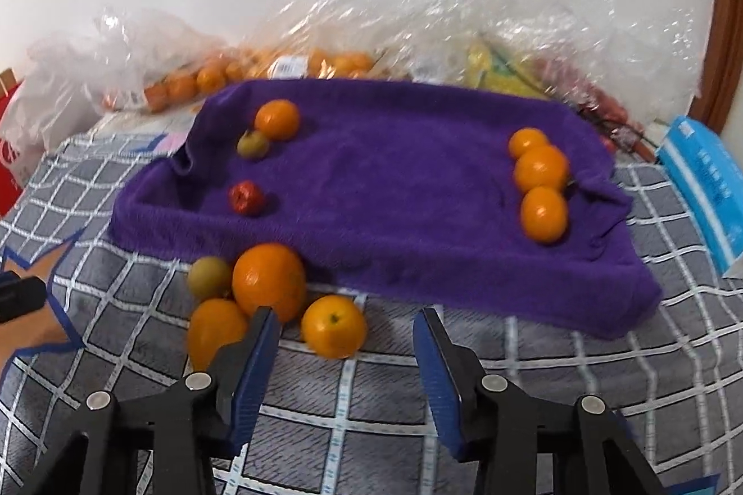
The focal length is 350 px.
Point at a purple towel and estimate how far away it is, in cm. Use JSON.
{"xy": [395, 183], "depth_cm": 25.1}
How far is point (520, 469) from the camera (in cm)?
4.8
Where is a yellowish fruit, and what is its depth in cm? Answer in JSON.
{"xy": [209, 277], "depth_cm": 18.1}
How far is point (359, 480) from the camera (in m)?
0.121
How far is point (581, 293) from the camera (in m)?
0.152
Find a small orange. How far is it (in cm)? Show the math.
Pixel: (334, 326)
Opposite edges: (313, 302), (355, 354)
Apparent size = √((355 − 313)² + (354 − 302)²) = 67 px
Real size ≈ 3.1 cm
Distance from the camera = focal length × real size ÷ apparent size = 350 × 3.1 ÷ 67 = 16.2 cm
